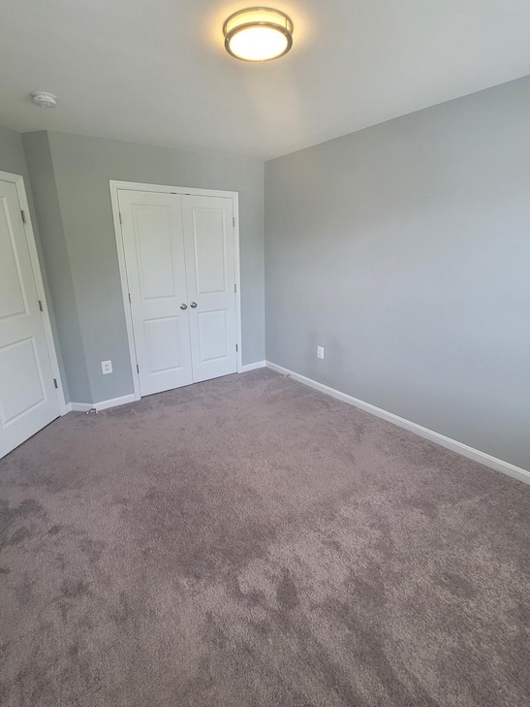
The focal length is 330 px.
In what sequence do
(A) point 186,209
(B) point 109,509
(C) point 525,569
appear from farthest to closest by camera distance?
(A) point 186,209 → (B) point 109,509 → (C) point 525,569

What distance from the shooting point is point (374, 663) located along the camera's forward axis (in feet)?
4.24

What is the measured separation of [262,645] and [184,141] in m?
3.48

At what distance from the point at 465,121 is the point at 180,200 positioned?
239 cm

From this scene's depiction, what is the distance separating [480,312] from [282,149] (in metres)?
2.38

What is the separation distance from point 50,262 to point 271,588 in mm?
2958

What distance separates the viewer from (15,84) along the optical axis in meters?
1.79

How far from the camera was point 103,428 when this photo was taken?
9.58 feet

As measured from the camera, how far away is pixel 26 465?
2.42 metres

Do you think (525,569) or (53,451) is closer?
(525,569)

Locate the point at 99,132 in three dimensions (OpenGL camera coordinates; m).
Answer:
(-1.34, 1.78, -2.60)

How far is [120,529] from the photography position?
6.14ft

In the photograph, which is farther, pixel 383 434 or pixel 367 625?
pixel 383 434

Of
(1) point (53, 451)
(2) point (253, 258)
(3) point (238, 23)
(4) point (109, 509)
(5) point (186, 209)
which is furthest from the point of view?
(2) point (253, 258)

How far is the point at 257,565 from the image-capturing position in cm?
167

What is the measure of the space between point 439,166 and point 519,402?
5.47 feet

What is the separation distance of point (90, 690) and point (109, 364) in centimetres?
248

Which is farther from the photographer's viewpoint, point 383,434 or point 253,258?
point 253,258

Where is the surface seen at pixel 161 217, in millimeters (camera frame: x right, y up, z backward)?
(-1016, 1326, -3192)

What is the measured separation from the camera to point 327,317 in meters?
3.44

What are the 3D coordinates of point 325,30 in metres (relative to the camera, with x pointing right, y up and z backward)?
(0.26, 1.40, -1.43)

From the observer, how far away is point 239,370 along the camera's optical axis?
13.8 ft

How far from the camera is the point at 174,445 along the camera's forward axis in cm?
269
